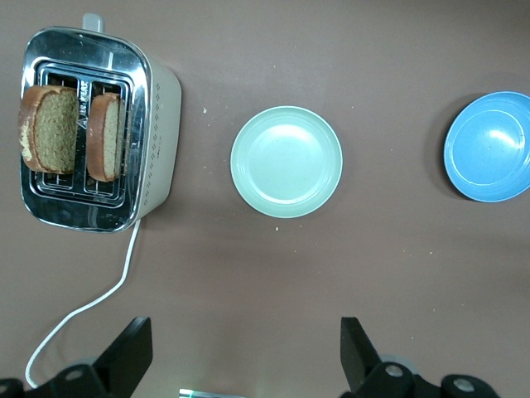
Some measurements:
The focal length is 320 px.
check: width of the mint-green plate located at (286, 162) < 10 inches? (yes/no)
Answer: Yes.
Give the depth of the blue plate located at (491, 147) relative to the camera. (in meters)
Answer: The blue plate located at (491, 147) sits about 0.594 meters away.
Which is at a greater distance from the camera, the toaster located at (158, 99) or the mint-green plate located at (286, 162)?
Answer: It would be the mint-green plate.
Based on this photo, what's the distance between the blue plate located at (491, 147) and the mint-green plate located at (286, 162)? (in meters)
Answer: Best guess: 0.385 meters.
